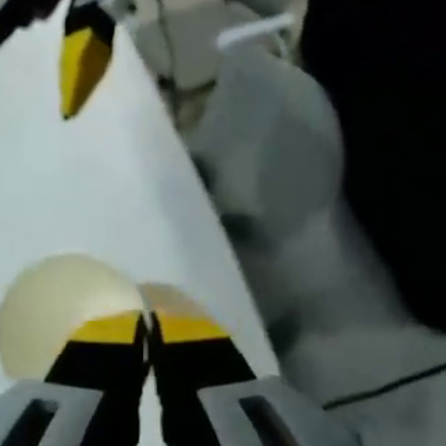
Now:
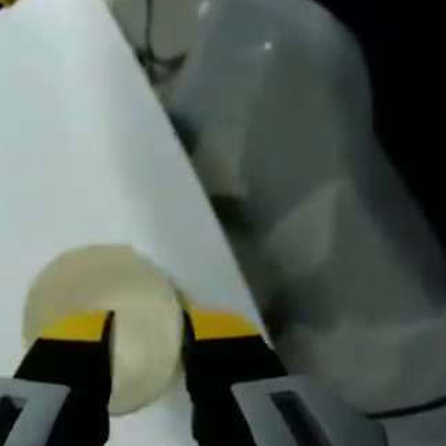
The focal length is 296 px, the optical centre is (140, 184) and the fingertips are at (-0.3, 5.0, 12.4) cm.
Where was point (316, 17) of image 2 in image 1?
[308, 94]
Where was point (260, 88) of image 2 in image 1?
[267, 136]
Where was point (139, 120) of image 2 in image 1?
[166, 162]
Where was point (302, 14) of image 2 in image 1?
[298, 91]
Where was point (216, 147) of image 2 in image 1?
[232, 178]
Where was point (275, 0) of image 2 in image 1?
[277, 75]
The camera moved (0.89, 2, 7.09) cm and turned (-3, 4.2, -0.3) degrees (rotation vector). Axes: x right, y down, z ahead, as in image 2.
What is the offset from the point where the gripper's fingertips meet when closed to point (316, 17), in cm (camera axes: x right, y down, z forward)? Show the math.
Same point in image 1: (308, 94)
Lens distortion: too large to triangulate
Depth by eye ≈ 14.8 cm
Right of the camera ≈ 11.7 cm
Down from the camera ≈ -11.2 cm
Offset = (right, down, depth) − fingertips = (11.7, -11.2, 14.8) − (-0.3, 5.0, 12.4) = (12.0, -16.2, 2.4) cm
If I closed now, would that point be between the fingertips? no
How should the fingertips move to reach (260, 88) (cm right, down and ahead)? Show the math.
Same point in image 1: (267, 136)
Lens distortion: too large to triangulate
Depth by eye ≈ 20.4 cm
Right of the camera ≈ 9.1 cm
Down from the camera ≈ -7.4 cm
Offset = (right, down, depth) − fingertips = (9.1, -7.4, 20.4) − (-0.3, 5.0, 12.4) = (9.4, -12.4, 8.0) cm
If I closed now, would that point be between the fingertips? no
